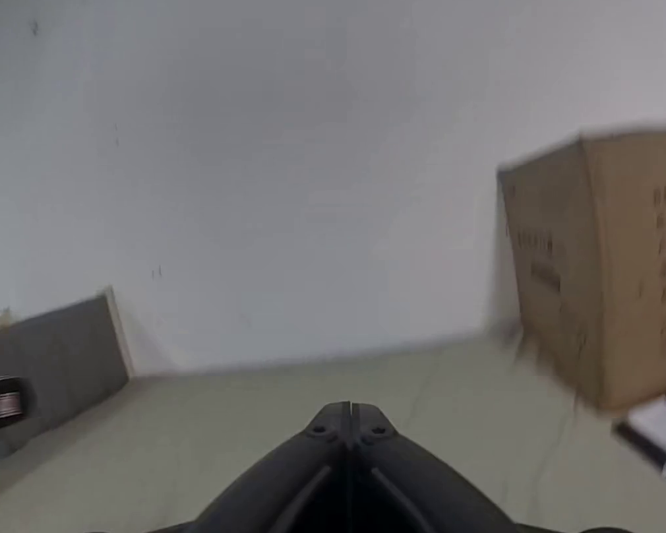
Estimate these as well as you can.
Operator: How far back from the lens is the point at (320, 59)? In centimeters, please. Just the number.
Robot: 112.7
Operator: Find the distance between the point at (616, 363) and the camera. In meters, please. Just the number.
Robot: 0.525
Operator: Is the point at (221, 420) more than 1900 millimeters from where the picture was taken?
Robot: nope
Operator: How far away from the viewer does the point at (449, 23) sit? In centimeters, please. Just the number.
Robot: 103.0
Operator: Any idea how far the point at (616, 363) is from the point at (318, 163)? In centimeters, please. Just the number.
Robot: 99.5
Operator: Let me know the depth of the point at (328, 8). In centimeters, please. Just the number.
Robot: 109.1
